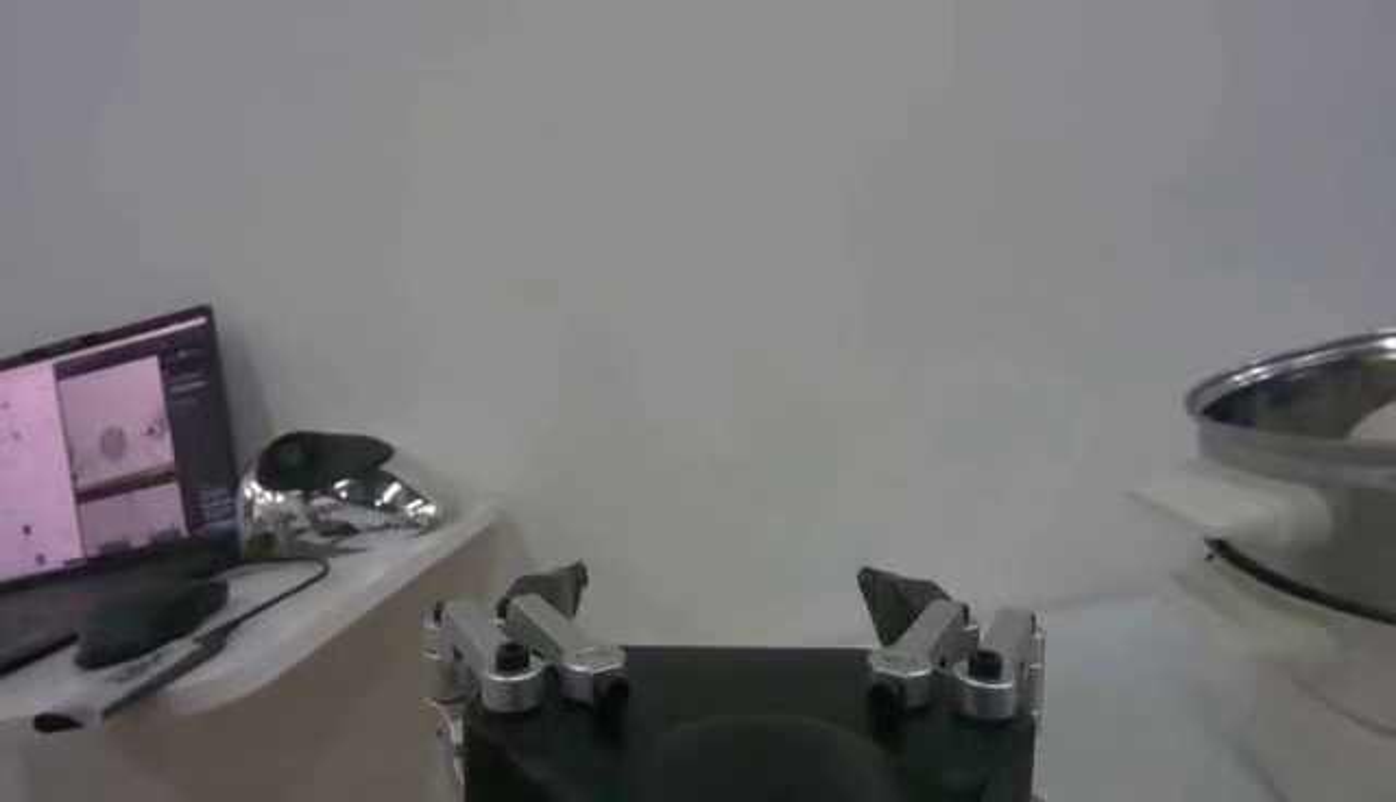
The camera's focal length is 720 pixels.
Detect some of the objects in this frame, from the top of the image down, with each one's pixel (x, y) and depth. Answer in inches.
- shiny silver object: [1292, 417], 16.5 in
- laptop: [118, 469], 29.0 in
- shiny silver object: [356, 502], 26.0 in
- black computer mouse: [129, 626], 17.7 in

